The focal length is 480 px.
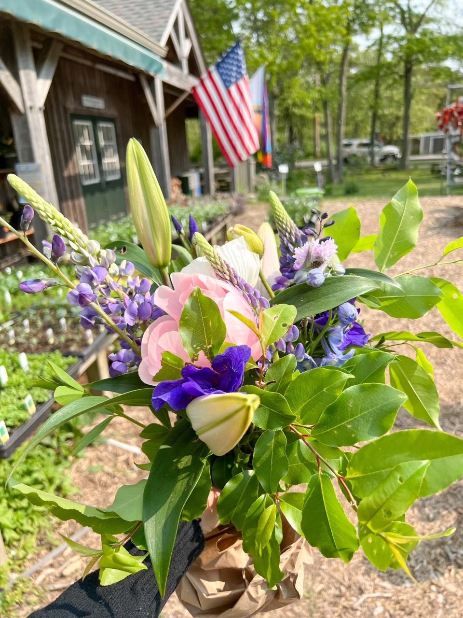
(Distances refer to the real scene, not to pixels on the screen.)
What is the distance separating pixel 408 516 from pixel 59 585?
197 cm

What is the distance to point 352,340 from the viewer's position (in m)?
0.78

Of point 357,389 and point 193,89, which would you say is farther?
point 193,89

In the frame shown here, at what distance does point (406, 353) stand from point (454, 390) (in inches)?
22.1

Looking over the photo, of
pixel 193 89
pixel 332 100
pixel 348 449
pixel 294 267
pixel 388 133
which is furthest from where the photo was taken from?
pixel 388 133

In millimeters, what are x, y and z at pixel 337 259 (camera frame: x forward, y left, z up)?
(784, -172, 81)

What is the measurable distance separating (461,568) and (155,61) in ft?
20.9

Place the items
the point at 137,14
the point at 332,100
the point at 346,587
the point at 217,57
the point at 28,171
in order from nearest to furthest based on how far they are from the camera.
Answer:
the point at 346,587 < the point at 28,171 < the point at 137,14 < the point at 217,57 < the point at 332,100

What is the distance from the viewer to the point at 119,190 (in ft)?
31.5

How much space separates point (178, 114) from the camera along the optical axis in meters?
13.5

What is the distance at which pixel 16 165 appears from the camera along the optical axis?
15.3 feet

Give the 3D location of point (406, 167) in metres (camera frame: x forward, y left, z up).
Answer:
(23.08, -8.33, 6.72)

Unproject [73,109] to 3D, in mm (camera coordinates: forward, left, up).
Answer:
(7707, 2514, 3175)

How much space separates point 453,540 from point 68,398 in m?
2.74

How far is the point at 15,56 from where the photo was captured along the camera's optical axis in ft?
15.2

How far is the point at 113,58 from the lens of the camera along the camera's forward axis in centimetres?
718

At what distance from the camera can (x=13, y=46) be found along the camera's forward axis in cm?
458

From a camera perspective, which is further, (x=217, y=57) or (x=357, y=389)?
(x=217, y=57)

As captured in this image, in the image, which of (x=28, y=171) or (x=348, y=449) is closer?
(x=348, y=449)

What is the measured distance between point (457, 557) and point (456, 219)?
7.44m

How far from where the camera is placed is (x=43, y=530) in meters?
2.78

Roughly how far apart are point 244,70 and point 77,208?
3425 millimetres

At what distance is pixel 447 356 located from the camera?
15.4ft
